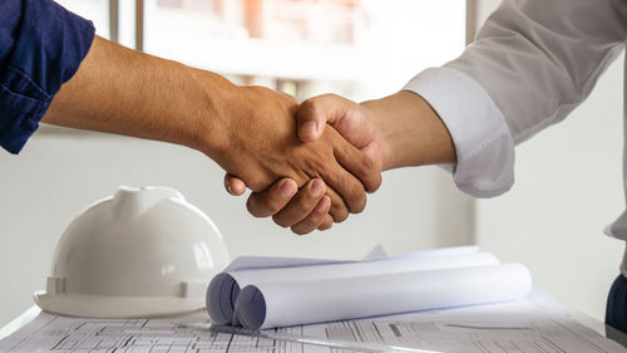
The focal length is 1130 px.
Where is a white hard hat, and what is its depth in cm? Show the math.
Pixel: (134, 258)
Opposite edges: (34, 295), (220, 235)
Apparent span = sqrt((220 - 34)^2 + (295 - 235)^2) = 195 px
True span ≈ 22.8 cm
Distance from the camera = focal length * true span / apparent span = 1130 * 22.8 / 195 = 132.1 cm
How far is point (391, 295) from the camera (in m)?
1.246
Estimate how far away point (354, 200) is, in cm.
149.1
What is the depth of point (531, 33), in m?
1.443
